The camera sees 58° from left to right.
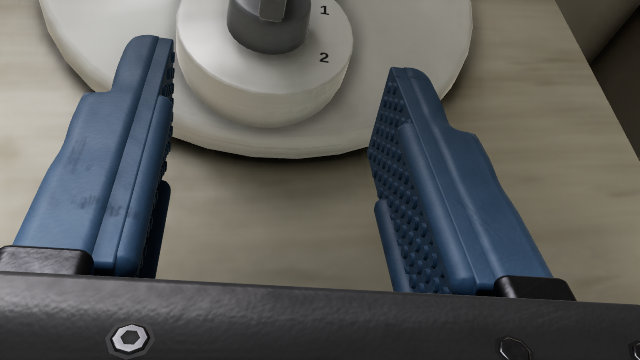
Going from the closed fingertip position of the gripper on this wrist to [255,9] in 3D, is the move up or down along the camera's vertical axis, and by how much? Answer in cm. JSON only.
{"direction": "up", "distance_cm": 4.0}

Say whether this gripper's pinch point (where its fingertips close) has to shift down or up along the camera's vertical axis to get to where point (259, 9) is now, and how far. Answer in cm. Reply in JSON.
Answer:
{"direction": "up", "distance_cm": 3.9}

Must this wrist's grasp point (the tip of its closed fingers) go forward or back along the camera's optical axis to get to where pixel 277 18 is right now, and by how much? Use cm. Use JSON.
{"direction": "forward", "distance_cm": 5.1}

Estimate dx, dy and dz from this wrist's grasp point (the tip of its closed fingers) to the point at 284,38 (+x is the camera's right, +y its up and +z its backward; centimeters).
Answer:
(-0.2, 3.1, -6.1)

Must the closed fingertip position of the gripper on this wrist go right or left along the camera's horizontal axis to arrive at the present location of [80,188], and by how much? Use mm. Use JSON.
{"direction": "left", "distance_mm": 26}

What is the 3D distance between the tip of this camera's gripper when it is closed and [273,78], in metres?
0.063

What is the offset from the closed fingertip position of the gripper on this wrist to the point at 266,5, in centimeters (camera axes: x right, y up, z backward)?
(-0.7, 3.9, -4.6)

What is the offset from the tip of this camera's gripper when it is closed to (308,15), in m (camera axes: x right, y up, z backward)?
(0.007, 0.040, -0.063)

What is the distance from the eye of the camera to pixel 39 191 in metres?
0.088

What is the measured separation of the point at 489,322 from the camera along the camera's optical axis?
0.070m

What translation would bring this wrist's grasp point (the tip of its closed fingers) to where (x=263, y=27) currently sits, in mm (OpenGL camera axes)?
(-9, 34, -55)

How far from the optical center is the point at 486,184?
112 millimetres

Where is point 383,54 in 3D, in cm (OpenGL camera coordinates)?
(2.8, 5.5, -25.0)

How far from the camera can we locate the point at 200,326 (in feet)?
0.204

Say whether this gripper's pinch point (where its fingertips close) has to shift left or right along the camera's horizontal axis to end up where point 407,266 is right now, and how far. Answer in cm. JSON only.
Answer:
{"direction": "right", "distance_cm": 3.0}

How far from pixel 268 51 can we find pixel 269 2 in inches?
0.89

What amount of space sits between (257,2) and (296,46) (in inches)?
0.87

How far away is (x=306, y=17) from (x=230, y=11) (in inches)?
1.11

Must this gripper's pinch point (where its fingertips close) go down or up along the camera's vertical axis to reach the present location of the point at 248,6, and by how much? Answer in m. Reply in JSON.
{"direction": "up", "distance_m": 0.041}

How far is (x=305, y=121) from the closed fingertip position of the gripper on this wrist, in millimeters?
78
